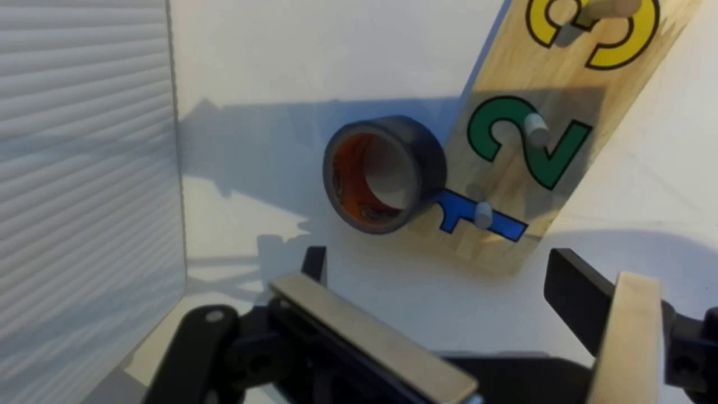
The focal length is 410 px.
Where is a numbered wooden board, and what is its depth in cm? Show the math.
Location: (569, 66)
Edges: (482, 66), (602, 147)
Apparent size = √((602 - 482)² + (147 - 66)²) = 145 px
Physical size ≈ 5.4 cm
Depth = focal length × physical size / apparent size = 410 × 5.4 / 145 = 15.3 cm
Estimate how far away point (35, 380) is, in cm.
15.9
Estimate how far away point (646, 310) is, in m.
0.10
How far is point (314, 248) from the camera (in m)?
0.14
